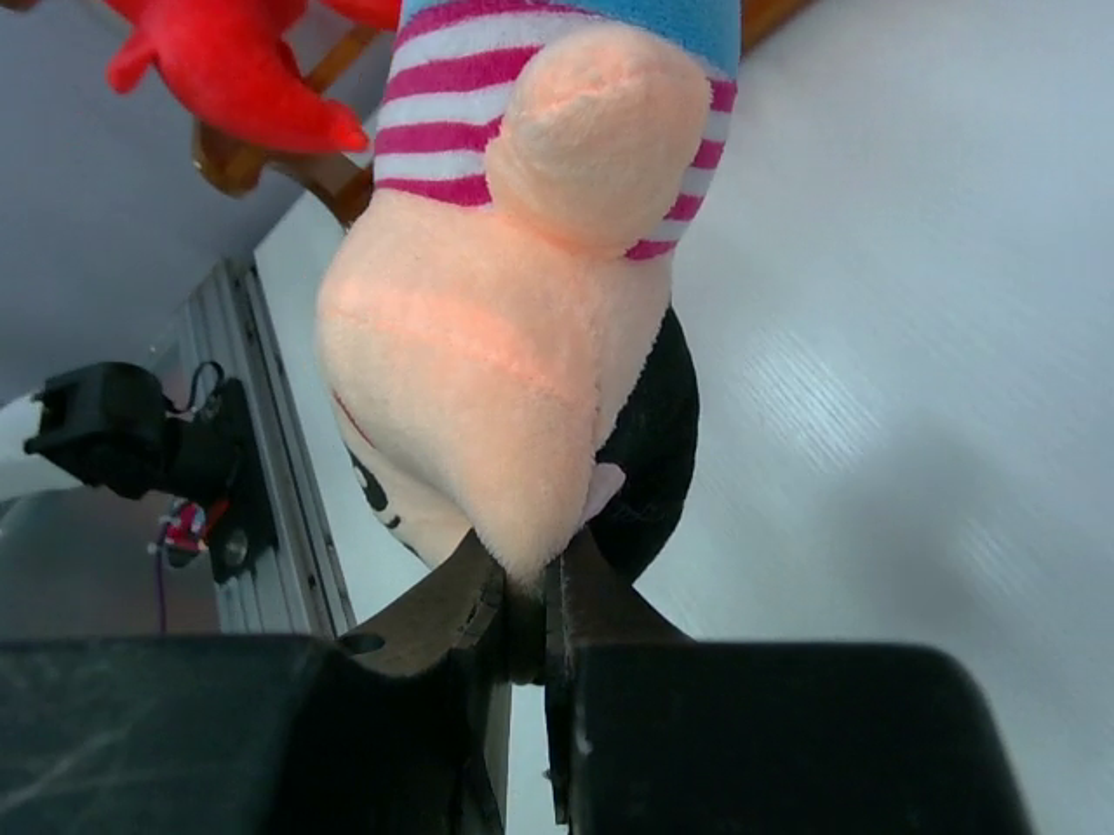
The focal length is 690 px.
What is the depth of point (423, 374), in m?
0.12
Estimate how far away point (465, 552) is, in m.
0.11
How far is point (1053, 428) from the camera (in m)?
0.27
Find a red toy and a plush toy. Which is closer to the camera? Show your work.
Red toy: at (221, 56), depth ≈ 34.4 cm
Plush toy: at (493, 305), depth ≈ 12.0 cm
Depths: 12.0 < 34.4
Answer: plush toy
